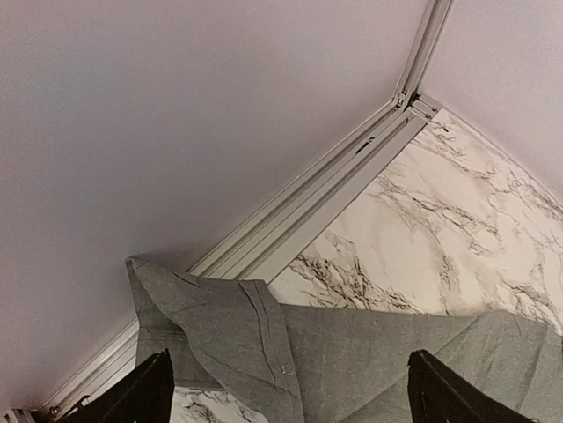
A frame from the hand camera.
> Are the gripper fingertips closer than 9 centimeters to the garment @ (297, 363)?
no
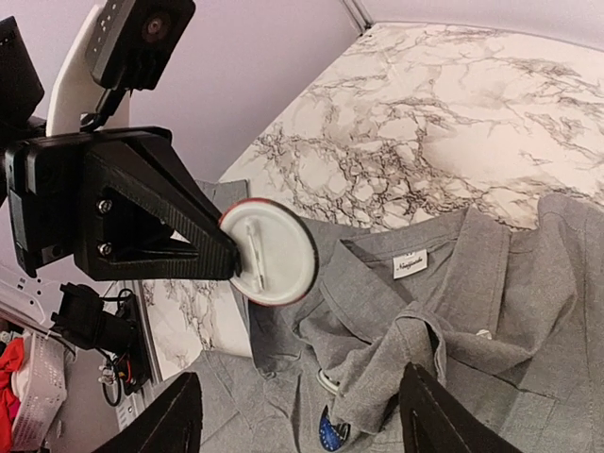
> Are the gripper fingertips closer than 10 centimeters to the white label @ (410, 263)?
no
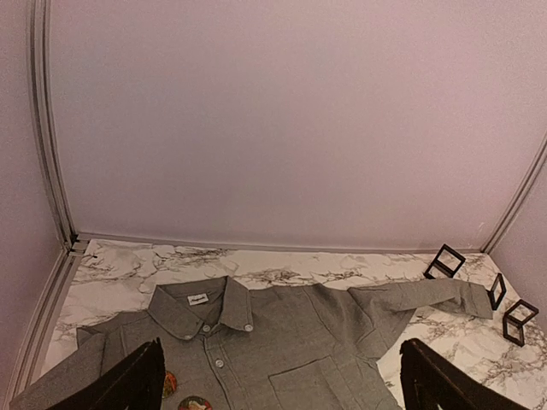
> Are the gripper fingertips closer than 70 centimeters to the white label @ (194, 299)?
yes
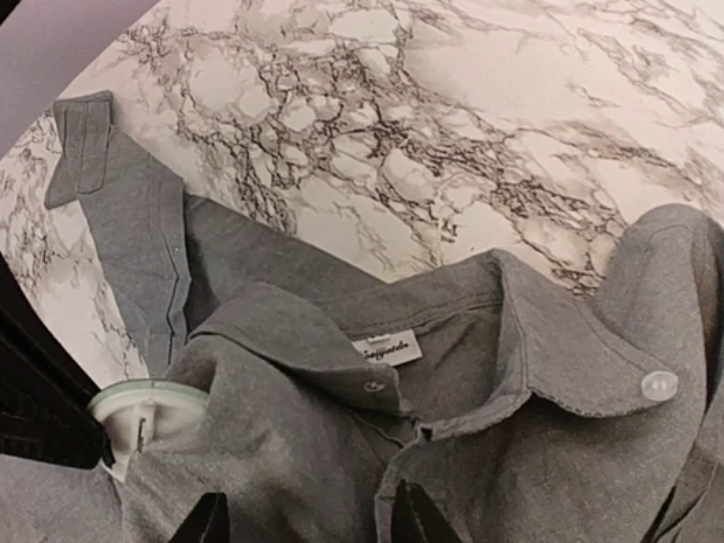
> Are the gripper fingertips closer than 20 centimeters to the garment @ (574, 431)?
yes
